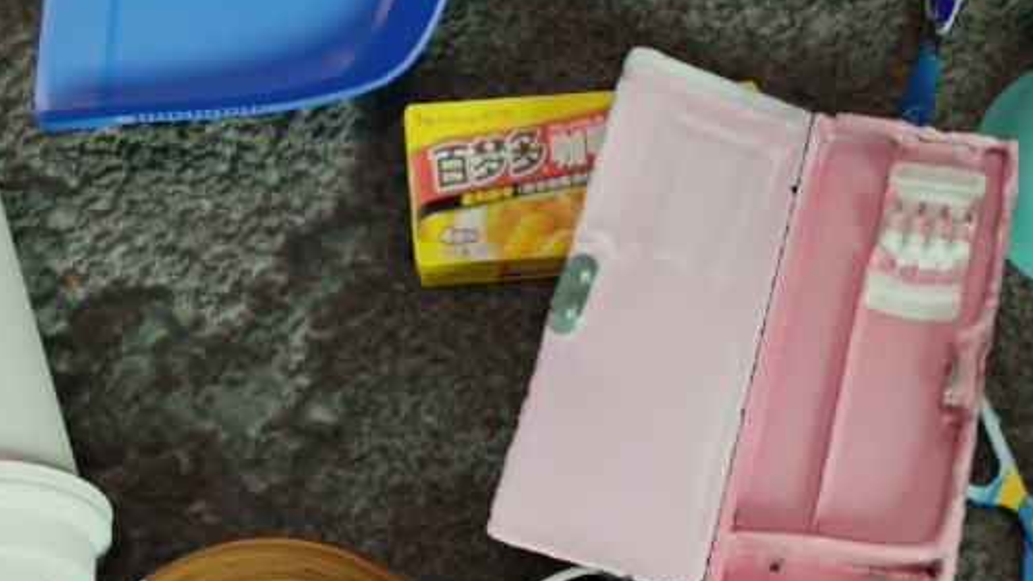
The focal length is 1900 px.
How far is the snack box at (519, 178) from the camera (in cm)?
81.1
